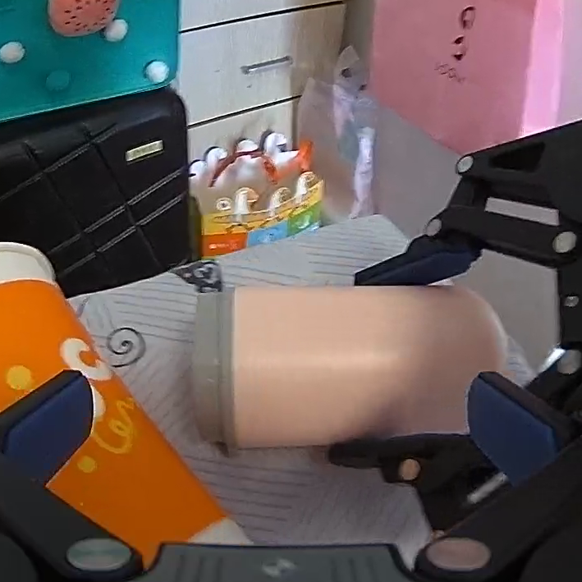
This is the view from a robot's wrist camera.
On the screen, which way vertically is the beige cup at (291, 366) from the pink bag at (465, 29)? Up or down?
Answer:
Down.
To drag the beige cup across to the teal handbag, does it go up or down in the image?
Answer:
Up.
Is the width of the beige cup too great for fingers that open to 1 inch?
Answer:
Yes.
